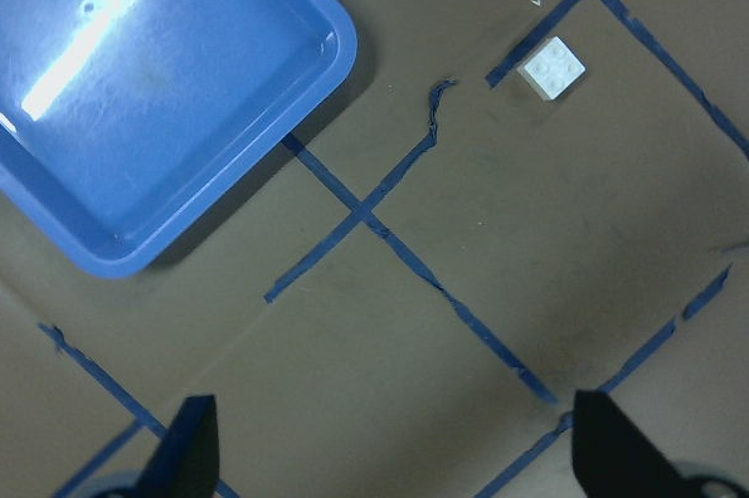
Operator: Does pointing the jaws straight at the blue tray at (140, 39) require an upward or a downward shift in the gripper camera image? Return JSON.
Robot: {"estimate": "up"}
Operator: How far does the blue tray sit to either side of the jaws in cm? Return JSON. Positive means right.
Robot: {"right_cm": -16.7}
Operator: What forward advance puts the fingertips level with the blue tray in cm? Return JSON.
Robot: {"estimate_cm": 28.5}
